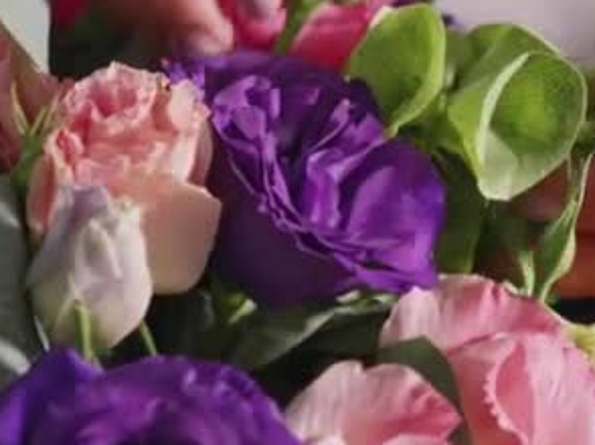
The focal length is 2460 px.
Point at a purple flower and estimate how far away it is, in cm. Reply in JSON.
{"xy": [312, 183], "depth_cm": 50.9}
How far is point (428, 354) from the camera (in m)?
0.495
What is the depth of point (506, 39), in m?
0.558
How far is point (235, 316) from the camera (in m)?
0.524
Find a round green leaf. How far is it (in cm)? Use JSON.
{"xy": [401, 63], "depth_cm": 54.6}
